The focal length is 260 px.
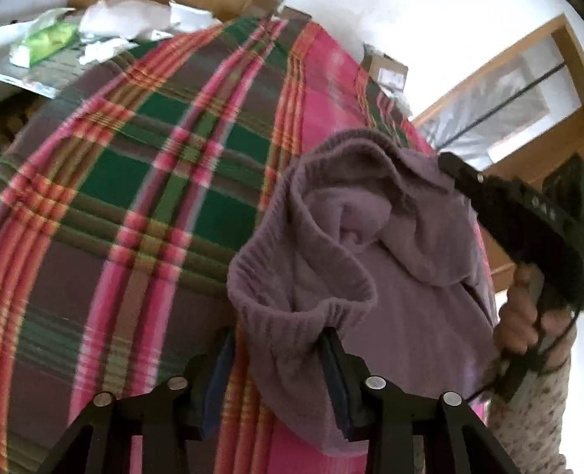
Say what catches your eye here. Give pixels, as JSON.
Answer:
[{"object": "dotted sleeve", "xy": [534, 418]}]

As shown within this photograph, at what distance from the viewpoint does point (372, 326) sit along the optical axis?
185mm

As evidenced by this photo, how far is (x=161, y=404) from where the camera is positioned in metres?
0.06

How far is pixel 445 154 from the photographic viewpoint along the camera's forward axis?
180mm

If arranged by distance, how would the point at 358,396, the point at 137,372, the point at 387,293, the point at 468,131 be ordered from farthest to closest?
the point at 468,131 → the point at 387,293 → the point at 137,372 → the point at 358,396

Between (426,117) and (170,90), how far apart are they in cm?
150.5

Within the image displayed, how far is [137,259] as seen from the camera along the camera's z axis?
0.384ft

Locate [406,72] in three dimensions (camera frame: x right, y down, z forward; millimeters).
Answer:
(562, -821, 999)

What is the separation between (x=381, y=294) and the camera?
0.20 m

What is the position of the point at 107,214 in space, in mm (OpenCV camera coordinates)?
(-100, -15, 116)

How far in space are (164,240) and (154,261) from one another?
14 millimetres

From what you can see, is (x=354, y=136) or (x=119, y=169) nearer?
(x=119, y=169)

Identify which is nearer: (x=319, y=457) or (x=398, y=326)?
(x=319, y=457)

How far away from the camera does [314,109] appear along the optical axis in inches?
11.51

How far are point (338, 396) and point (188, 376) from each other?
0.05 m

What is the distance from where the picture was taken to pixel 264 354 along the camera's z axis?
12.2cm

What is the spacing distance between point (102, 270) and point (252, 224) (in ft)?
0.31

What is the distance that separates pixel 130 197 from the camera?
0.13m
